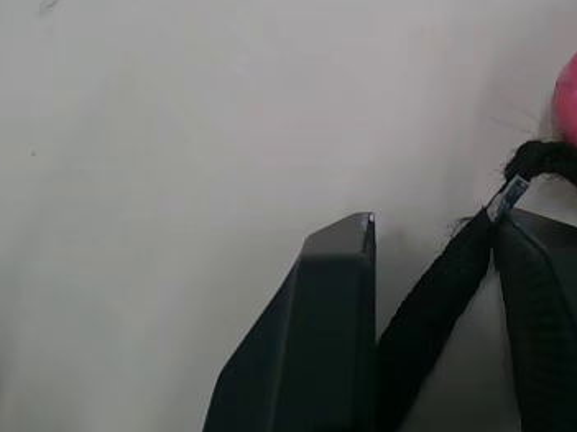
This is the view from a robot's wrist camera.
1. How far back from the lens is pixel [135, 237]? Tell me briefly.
Somewhere near 4.8in.
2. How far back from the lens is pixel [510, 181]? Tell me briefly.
Somewhere near 4.0in.
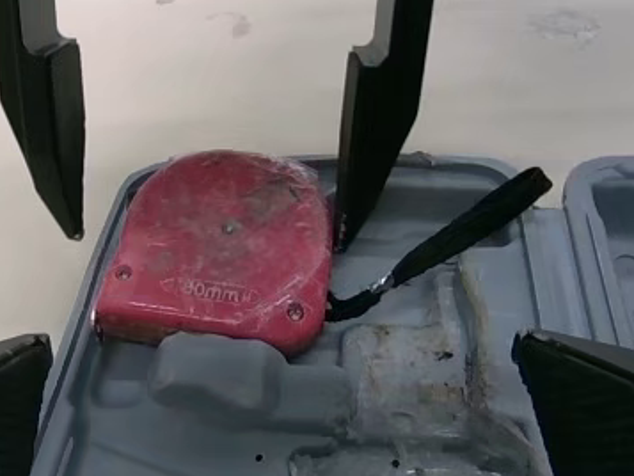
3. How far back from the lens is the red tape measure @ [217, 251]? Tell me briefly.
Somewhere near 7.4in.
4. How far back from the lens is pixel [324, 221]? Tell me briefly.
Somewhere near 7.6in.
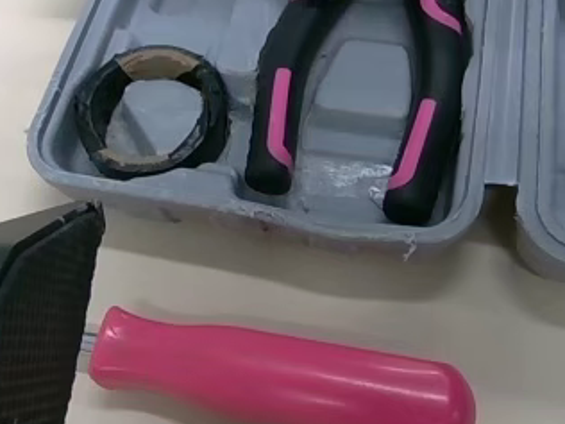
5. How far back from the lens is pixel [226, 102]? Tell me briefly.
Somewhere near 8.0in.
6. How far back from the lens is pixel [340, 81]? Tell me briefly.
Somewhere near 8.1in.
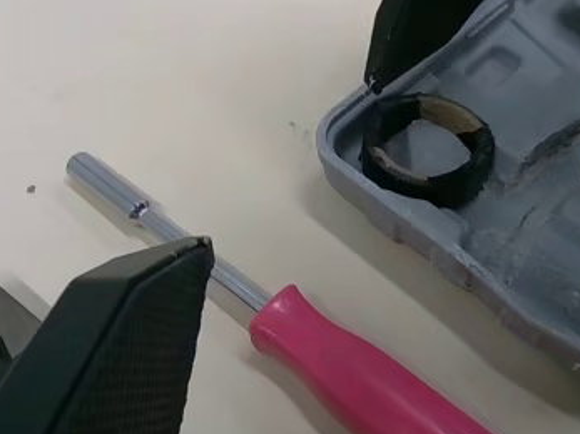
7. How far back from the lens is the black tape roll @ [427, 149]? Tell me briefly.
Somewhere near 8.4in.
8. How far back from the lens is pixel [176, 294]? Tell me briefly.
Somewhere near 3.5in.
